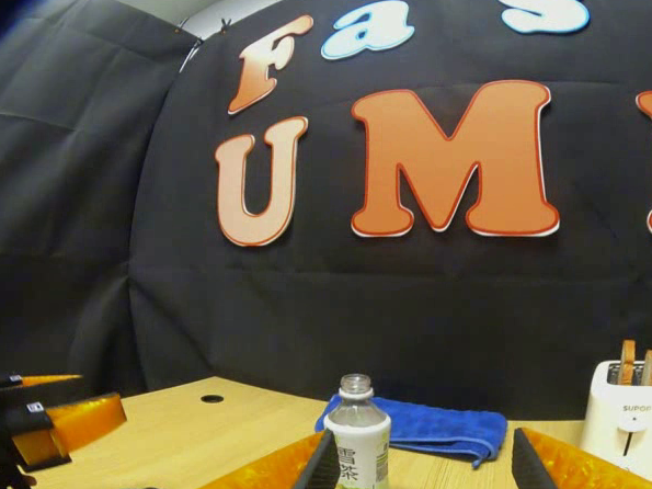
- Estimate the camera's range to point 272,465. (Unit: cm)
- 10.5 cm
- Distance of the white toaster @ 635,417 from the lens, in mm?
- 196 mm
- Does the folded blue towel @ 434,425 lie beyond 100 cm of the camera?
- No
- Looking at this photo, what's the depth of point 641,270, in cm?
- 33.2 cm
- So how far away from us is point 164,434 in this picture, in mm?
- 470 mm
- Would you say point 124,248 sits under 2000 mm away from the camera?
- Yes
